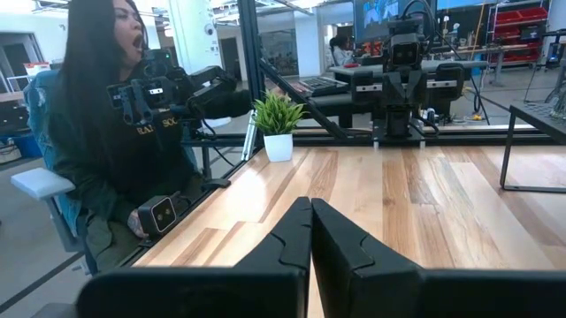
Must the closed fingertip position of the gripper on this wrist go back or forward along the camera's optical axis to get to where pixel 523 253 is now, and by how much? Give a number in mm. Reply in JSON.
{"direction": "forward", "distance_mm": 217}

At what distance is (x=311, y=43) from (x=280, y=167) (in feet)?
12.356

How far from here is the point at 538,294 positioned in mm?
35

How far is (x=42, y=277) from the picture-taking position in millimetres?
1300

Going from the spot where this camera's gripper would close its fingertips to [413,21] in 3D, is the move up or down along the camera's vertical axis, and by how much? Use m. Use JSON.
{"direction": "up", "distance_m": 0.268}

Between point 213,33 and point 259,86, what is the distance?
132.42 inches

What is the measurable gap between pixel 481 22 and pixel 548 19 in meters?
0.758

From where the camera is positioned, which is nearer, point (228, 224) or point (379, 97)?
point (228, 224)

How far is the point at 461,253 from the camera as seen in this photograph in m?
0.335

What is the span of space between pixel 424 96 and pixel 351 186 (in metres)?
0.207

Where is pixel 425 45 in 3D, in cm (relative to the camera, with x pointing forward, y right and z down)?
(51.8, 25.7, -20.8)

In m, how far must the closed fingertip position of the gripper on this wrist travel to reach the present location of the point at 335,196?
0.400

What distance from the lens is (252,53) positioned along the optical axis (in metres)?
0.721

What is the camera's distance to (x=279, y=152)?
67.3 cm

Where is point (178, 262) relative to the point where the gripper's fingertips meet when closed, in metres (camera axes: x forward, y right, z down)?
(0.264, -0.148, 0.115)

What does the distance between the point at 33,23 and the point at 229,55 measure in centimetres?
218.2

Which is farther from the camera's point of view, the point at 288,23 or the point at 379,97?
the point at 288,23

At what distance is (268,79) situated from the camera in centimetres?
74.7

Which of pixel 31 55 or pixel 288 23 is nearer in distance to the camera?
pixel 31 55

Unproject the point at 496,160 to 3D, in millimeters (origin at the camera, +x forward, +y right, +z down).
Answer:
(564, 420, 1)

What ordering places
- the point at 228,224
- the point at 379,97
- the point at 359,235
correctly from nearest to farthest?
the point at 359,235 < the point at 228,224 < the point at 379,97

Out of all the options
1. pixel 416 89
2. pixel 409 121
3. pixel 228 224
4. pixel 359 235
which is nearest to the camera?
pixel 359 235

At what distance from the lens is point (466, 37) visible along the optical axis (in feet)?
12.900

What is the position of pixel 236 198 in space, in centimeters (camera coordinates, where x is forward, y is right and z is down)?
(52.9, -8.7, 7.0)

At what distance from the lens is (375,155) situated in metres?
0.657

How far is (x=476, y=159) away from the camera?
0.579 metres

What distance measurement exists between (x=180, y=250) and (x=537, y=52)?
5.149 m
